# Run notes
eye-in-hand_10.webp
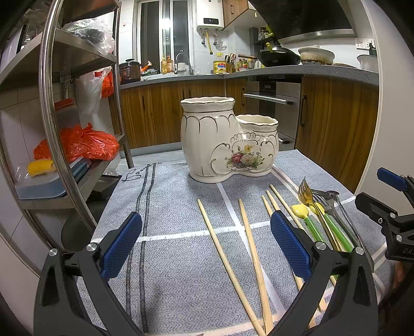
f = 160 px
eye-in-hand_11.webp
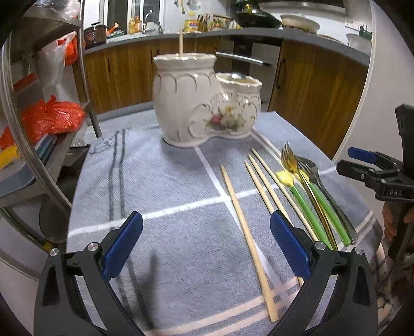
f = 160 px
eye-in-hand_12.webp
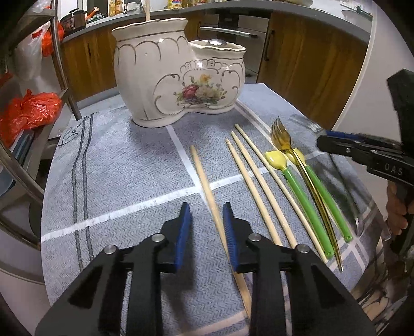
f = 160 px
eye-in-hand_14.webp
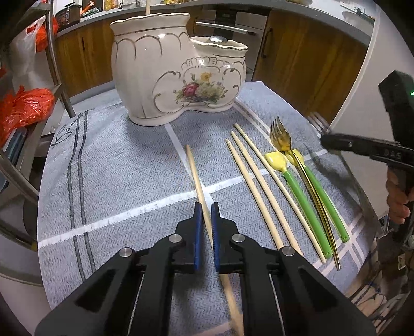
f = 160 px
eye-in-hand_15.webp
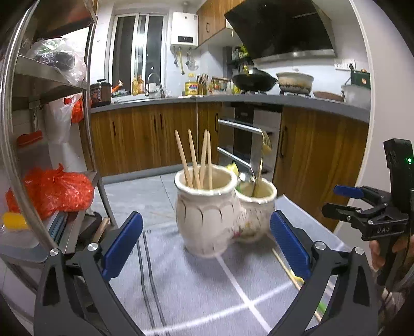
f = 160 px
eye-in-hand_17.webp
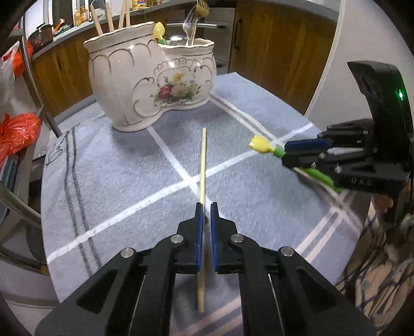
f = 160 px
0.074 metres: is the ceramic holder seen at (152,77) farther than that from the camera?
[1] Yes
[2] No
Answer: 1
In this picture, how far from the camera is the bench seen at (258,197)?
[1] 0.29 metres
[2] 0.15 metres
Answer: 2
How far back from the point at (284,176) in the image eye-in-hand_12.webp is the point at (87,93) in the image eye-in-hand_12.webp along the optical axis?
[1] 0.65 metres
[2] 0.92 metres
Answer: 2
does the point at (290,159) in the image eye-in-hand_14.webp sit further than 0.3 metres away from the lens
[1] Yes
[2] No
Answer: 2
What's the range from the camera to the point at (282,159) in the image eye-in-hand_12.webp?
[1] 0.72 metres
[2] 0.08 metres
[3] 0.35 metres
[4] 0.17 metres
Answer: 4
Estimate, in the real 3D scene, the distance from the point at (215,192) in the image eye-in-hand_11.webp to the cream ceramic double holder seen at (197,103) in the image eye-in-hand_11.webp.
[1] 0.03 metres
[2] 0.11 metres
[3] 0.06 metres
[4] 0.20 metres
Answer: 2
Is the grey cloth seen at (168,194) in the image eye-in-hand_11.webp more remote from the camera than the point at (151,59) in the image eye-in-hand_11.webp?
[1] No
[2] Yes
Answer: 1
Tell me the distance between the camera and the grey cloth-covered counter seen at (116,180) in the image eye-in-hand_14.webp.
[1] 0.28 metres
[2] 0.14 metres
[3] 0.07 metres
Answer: 2
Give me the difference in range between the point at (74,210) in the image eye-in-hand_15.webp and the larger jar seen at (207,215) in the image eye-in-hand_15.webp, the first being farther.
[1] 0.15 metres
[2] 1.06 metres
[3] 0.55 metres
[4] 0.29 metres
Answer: 1
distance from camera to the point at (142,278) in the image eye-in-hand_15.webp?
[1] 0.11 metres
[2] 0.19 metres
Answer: 2
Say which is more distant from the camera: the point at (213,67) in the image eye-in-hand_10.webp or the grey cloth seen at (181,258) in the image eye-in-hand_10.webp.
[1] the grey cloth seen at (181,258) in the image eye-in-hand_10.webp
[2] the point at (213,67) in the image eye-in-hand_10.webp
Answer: 2
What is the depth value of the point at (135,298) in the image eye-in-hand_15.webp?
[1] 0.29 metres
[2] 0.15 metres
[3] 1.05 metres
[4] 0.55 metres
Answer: 2
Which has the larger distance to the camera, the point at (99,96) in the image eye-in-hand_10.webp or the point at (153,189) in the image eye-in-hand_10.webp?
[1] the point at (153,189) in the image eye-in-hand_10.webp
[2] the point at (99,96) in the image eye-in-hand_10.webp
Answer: 2
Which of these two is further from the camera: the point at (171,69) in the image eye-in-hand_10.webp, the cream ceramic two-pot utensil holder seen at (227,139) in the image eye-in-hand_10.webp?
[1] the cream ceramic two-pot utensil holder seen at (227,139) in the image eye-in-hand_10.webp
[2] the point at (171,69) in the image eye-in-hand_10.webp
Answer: 2
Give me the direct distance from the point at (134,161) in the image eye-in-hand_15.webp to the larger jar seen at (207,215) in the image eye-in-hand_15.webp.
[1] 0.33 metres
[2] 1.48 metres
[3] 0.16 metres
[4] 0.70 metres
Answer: 2
